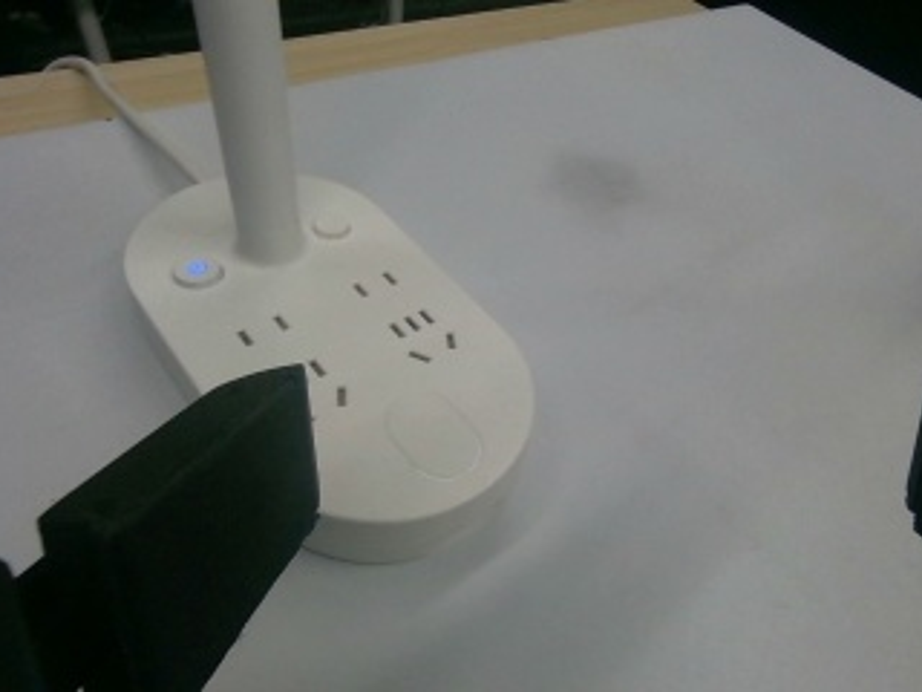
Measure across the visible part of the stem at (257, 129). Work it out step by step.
Physical span ≈ 2.1 cm
Edge pixels: (219, 134), (288, 126)
Span in the image = sqrt((288 - 219)^2 + (134 - 126)^2) = 69 px
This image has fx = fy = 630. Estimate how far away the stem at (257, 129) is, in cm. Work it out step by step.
Depth = focal length * physical span / span in the image = 630 * 2.1 / 69 = 19.2 cm
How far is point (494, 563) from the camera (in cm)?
21.1
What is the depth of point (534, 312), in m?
0.291
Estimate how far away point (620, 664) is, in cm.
19.8
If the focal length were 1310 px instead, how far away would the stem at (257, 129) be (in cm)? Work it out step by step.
Depth = focal length * physical span / span in the image = 1310 * 2.1 / 69 = 39.9 cm
